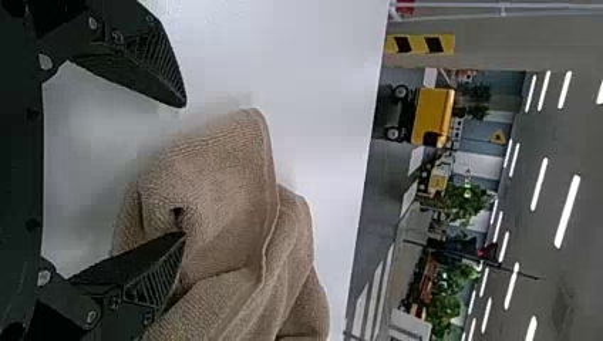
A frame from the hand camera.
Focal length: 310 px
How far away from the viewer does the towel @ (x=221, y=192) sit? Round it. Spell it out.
twenty-two centimetres
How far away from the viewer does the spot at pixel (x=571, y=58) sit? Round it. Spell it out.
one hundred seventy-eight centimetres
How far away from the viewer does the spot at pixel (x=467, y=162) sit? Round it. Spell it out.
one thousand one hundred seventy-four centimetres
